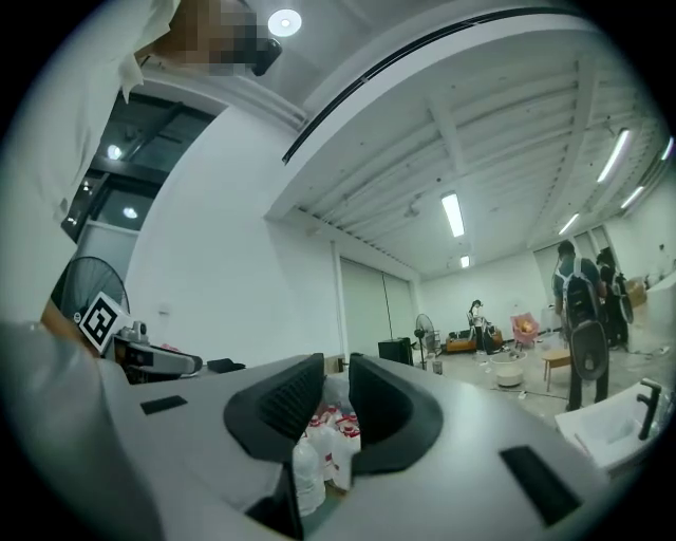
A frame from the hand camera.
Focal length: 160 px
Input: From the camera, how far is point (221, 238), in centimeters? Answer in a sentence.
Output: Along the camera's viewing axis, point (221, 238) is 137.8 cm out.
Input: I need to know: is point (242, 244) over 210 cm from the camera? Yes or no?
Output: no
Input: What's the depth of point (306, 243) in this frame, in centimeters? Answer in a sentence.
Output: From the lens, point (306, 243) is about 219.3 cm away.
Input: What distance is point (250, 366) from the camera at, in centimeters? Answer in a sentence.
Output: Relative to the camera, point (250, 366) sits at a depth of 126.2 cm.
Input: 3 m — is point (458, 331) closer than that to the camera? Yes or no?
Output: no
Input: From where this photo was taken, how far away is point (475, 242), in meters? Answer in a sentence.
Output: Point (475, 242) lies at roughly 3.167 m from the camera.
